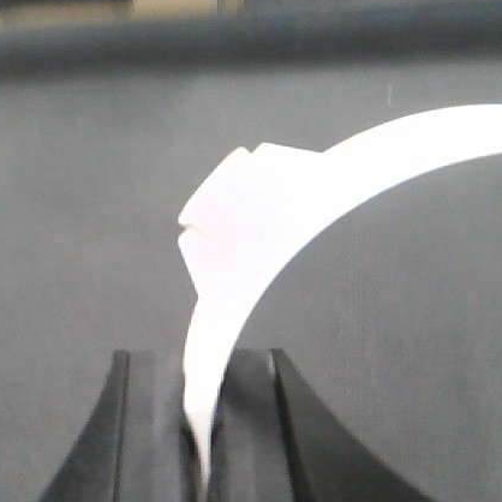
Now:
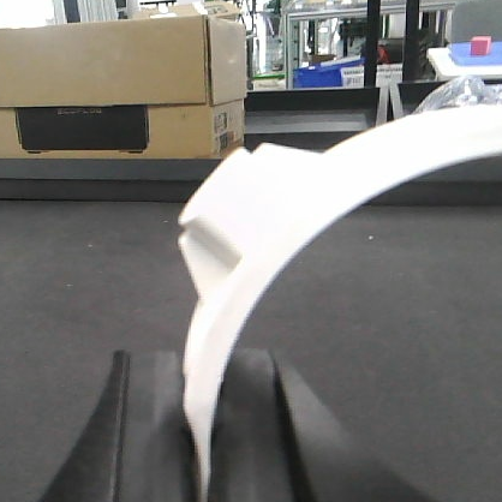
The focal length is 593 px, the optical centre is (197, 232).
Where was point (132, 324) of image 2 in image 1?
[131, 208]
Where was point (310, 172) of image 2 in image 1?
on the gripper
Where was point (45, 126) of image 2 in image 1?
out of view
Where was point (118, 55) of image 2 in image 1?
out of view
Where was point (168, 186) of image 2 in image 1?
[162, 51]
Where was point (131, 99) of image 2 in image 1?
out of view
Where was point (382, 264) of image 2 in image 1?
hidden
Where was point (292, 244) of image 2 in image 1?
moved
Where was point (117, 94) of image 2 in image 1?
out of view
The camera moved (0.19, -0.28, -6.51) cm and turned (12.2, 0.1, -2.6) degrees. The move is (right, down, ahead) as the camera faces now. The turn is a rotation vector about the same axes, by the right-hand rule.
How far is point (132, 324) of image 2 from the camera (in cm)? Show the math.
Match in image 1: (131, 208)
Lens distortion: small
With the camera's turn undone = (131, 208) rotated by (-12.2, -0.1, 2.6) degrees = (127, 332)
Disparity in y = 332 − 324 = 8 px, too small to triangulate
Depth by eye ≈ 66.9 cm
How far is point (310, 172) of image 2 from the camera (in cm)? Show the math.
Match in image 1: it moves with the camera, so can't triangulate
Depth by eye ≈ 9.9 cm
